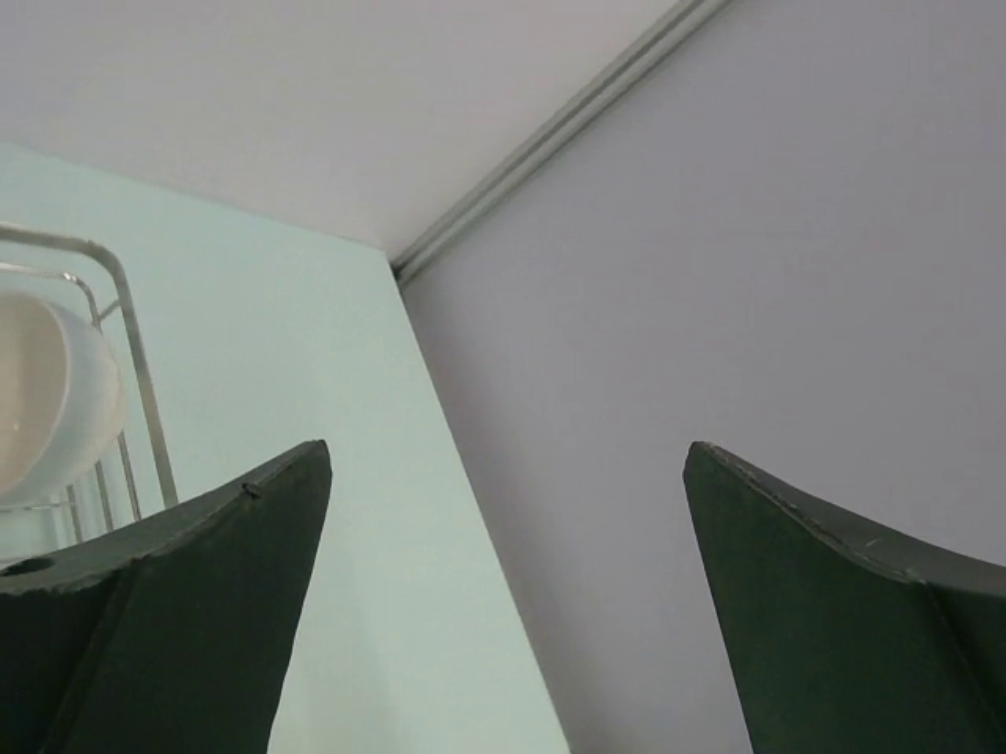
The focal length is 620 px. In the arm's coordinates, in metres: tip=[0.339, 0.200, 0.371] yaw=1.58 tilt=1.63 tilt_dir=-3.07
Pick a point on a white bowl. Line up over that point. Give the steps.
White bowl: pixel (60, 380)
Going straight down, the gripper lands at: (38, 738)
Offset right in the picture ~ -0.088 m, ignoring height (the point only appears right of the landing spot because of the viewpoint)
Offset up in the picture ~ 0.121 m
Picture right, in the arm's axes = (cos(yaw), sin(yaw)) = (cos(1.58), sin(1.58)) = (-0.009, 1.000)
Picture up, in the arm's axes = (-sin(yaw), cos(yaw)) = (-1.000, -0.009)
Move = offset right * picture right + offset up * picture up = -0.088 * (-0.009, 1.000) + 0.121 * (-1.000, -0.009) = (-0.120, -0.089) m
Goal = tip + move = (0.339, 0.200) + (-0.120, -0.089) = (0.219, 0.111) m
Distance to move = sqrt((-0.120)**2 + (-0.089)**2) = 0.149 m
Lined up before the move (within 0.02 m)? 0.149 >= 0.02, so no
